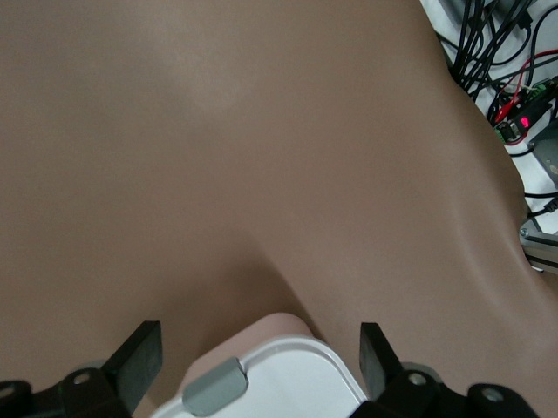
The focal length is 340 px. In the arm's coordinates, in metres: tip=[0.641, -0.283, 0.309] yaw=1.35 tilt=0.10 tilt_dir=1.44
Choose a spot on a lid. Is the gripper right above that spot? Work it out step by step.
Lid: at (293, 376)
Spot straight below the gripper: (252, 239)
Offset right in the picture: about 0.035 m
Offset up in the picture: about -0.115 m
Picture right, in the arm's axes = (cos(yaw), sin(yaw)) = (cos(1.35), sin(1.35)) = (0.219, 0.976)
Picture up, in the arm's axes = (-sin(yaw), cos(yaw)) = (-0.976, 0.219)
Move = offset right * picture right + offset up * picture up = 0.035 * (0.219, 0.976) + (-0.115) * (-0.976, 0.219) = (0.120, 0.009) m
Goal = tip + move = (0.641, -0.283) + (0.120, 0.009) = (0.761, -0.274) m
Distance to move = sqrt(0.120^2 + 0.009^2) = 0.120 m
Lined up (within 0.02 m)? 0.120 >= 0.02, so no
